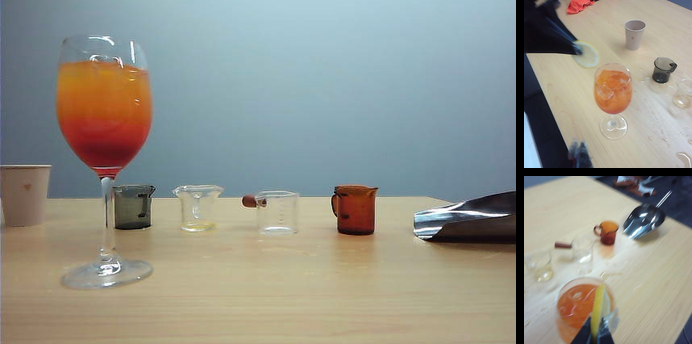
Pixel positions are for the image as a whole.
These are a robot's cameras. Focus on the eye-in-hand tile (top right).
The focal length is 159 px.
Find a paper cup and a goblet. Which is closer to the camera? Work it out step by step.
Paper cup: pixel (634, 34), depth ≈ 57.0 cm
Goblet: pixel (613, 91), depth ≈ 28.1 cm
Depths: 28.1 < 57.0
Answer: goblet
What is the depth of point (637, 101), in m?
0.474
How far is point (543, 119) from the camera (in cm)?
141.0
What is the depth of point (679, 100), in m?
0.462
